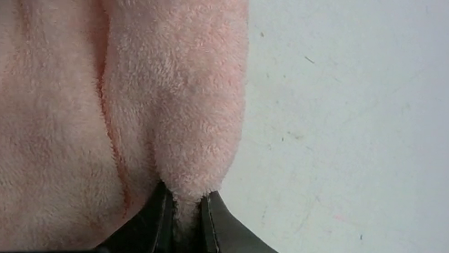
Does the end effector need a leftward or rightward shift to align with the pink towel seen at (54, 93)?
Left
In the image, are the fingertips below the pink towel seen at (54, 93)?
Yes
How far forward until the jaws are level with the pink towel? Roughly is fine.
0.02 m
